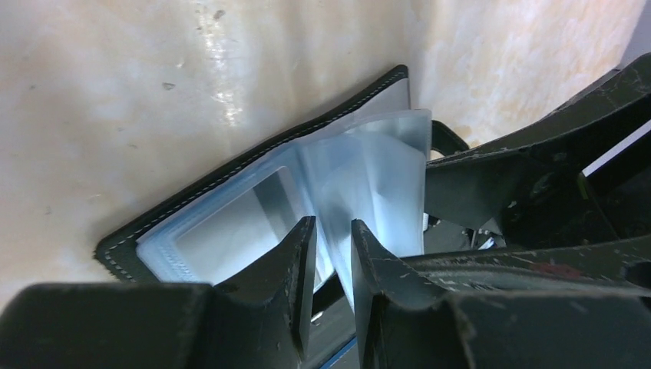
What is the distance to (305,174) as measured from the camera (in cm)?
14.7

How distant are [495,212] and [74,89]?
17.7 centimetres

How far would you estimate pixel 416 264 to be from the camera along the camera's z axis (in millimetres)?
121

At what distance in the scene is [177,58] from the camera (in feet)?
0.345

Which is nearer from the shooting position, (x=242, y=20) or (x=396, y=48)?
(x=242, y=20)

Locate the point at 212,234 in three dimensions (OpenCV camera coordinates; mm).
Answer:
(-47, 20, 131)

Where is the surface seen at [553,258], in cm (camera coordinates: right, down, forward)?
(7.1, 2.4, 10.5)

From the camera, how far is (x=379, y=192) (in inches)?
6.11

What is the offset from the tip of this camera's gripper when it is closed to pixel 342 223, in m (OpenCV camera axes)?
(0.005, -0.001, 0.007)

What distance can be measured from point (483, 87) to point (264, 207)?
18.7 cm

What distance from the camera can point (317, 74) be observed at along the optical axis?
14.2 centimetres

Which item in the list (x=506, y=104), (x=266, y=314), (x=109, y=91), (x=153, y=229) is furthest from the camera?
(x=506, y=104)

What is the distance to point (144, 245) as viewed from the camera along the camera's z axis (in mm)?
115

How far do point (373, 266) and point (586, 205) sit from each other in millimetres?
114

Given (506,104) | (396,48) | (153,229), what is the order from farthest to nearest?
(506,104)
(396,48)
(153,229)

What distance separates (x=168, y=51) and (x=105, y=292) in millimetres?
91

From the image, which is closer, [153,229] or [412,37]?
[153,229]

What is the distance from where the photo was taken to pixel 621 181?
138 mm

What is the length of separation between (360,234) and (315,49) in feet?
0.252

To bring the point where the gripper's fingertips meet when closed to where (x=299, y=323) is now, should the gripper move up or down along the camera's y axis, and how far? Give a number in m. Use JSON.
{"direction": "down", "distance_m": 0.025}

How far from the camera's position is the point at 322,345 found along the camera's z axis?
0.247m

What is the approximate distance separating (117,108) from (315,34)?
3.03 inches

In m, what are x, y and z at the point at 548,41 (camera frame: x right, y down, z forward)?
(0.183, -0.120, 0.276)

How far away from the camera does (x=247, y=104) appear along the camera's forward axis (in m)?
0.128

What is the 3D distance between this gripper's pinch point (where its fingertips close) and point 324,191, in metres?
0.017

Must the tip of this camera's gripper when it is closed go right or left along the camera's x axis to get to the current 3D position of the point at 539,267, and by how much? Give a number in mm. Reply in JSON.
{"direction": "right", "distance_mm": 67}
